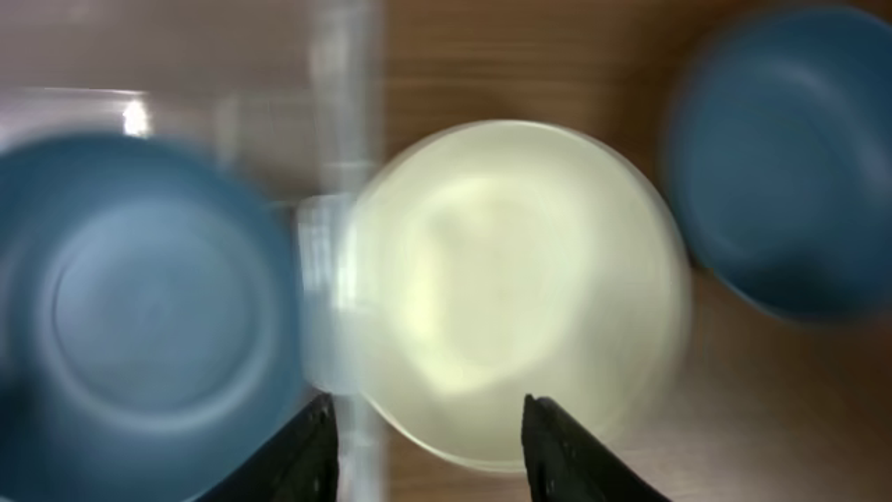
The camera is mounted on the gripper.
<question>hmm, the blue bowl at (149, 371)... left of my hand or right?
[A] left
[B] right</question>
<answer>A</answer>
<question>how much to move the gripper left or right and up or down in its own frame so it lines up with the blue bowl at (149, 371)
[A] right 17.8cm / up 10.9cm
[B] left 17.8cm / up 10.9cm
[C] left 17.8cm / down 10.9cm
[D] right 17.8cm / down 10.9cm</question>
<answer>C</answer>
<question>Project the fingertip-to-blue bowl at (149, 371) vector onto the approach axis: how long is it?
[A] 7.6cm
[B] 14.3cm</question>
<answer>B</answer>
